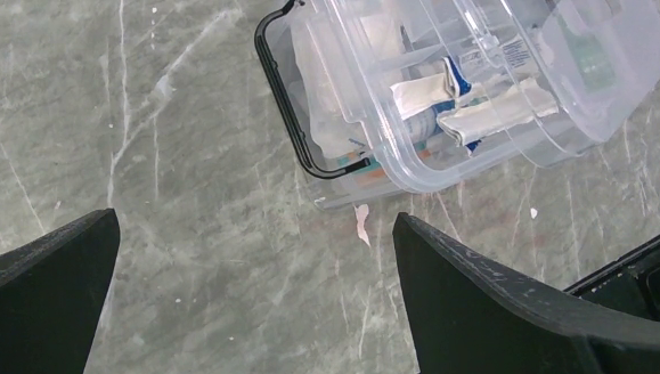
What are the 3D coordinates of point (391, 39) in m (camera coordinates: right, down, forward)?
(0.034, -0.083, 0.277)

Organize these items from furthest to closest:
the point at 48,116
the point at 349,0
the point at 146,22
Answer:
1. the point at 146,22
2. the point at 48,116
3. the point at 349,0

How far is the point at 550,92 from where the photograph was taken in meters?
0.324

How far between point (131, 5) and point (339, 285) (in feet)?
0.842

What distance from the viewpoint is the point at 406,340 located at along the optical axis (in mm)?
389

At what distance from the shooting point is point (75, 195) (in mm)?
302

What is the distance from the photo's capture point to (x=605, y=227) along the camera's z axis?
506mm

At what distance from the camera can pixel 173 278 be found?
320mm

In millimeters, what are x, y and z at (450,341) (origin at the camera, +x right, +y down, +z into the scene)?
(25, 32, 108)

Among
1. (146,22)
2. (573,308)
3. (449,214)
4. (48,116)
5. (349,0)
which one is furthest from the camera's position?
(449,214)

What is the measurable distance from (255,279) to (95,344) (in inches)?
4.38

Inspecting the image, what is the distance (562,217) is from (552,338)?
45.2cm

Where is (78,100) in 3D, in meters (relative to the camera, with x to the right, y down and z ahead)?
(-0.170, -0.058, 0.312)

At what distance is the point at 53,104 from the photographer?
304 millimetres

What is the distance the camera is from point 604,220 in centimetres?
50.7

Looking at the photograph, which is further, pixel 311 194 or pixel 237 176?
pixel 311 194

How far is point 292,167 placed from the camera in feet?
1.223

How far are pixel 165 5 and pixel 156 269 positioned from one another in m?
0.194

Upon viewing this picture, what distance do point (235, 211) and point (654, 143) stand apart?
472 millimetres

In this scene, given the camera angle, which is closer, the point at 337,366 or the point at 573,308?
the point at 573,308

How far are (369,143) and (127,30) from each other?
20.2cm

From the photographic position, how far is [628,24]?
37.1cm

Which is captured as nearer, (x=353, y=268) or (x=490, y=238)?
(x=353, y=268)
